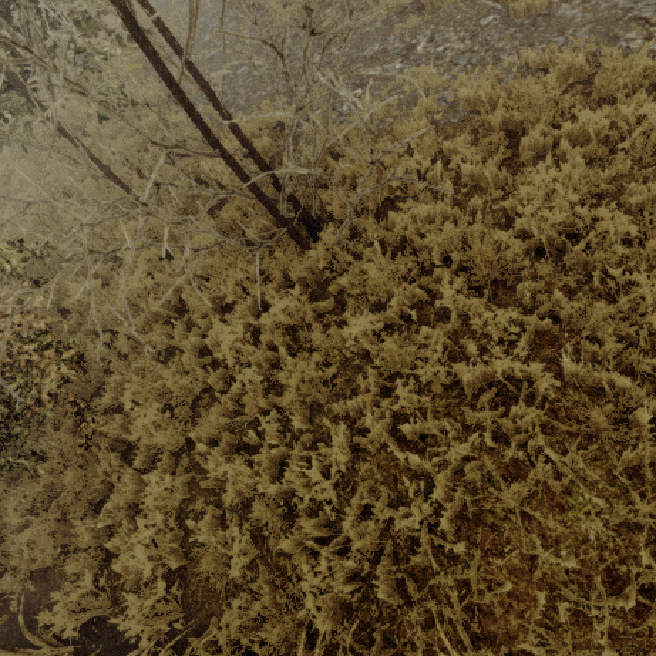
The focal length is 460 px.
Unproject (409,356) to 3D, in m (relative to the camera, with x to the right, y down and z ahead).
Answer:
(0.82, 0.28, 4.75)

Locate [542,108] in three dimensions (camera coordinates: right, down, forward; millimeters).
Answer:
(2505, -2580, 5296)

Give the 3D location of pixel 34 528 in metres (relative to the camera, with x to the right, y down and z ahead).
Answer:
(-3.65, 2.47, 5.66)

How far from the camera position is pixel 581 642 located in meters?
3.63

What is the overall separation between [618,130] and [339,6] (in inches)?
255

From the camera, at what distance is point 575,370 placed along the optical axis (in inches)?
165

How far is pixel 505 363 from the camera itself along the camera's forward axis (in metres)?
4.38

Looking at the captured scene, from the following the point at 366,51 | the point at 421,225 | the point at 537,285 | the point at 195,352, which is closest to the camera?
the point at 537,285

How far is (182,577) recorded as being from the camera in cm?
505

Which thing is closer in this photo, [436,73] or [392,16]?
[436,73]

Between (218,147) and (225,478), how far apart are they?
3.51 metres

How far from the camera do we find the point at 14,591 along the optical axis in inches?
230

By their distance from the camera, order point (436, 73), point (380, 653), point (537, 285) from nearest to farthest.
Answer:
point (380, 653), point (537, 285), point (436, 73)

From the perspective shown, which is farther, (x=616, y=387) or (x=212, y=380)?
(x=212, y=380)

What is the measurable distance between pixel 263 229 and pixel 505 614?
5235mm

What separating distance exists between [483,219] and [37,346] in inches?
213

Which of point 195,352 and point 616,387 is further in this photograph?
point 195,352

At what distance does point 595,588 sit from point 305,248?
14.4ft

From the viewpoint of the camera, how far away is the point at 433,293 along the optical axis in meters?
5.30

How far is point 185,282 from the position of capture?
6.65 meters

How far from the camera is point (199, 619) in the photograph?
4.79 metres

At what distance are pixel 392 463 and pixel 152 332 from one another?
3.76m

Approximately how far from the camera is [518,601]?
3.86m
